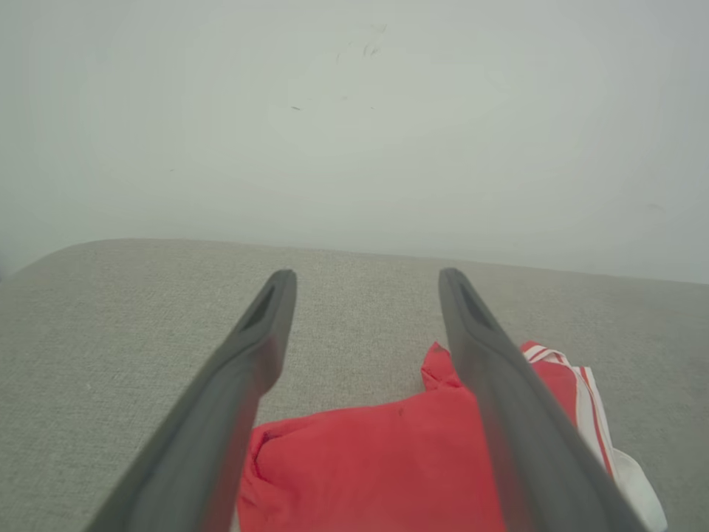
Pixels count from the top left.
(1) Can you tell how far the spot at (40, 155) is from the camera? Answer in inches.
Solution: 24.7
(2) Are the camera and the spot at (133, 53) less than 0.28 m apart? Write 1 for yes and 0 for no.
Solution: 0
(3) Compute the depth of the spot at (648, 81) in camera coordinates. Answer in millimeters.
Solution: 522
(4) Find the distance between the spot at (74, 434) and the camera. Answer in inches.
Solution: 9.5
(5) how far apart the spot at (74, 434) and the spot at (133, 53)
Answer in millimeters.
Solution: 543
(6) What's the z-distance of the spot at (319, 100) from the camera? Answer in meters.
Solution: 0.560
